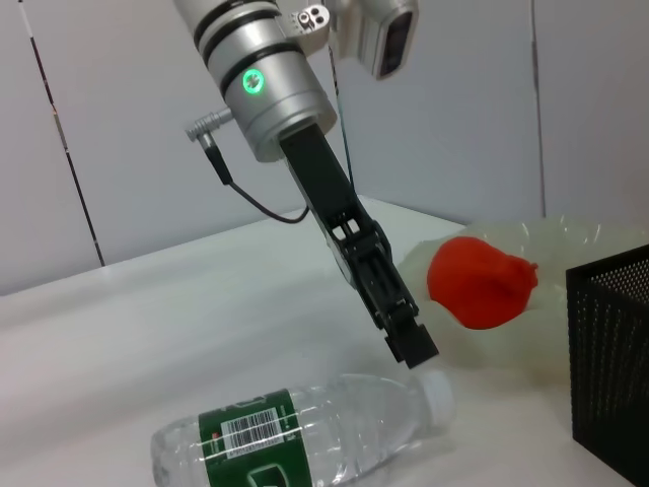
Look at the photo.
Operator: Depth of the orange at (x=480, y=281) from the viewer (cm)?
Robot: Around 49 centimeters.
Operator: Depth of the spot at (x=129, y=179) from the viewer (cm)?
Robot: Around 88 centimeters.
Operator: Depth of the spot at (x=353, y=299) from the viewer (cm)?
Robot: Around 62 centimeters.
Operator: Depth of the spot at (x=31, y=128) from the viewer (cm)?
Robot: Around 81 centimeters.
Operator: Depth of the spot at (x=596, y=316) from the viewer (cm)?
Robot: Around 32 centimeters.
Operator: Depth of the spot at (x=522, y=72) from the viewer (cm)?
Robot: Around 63 centimeters.
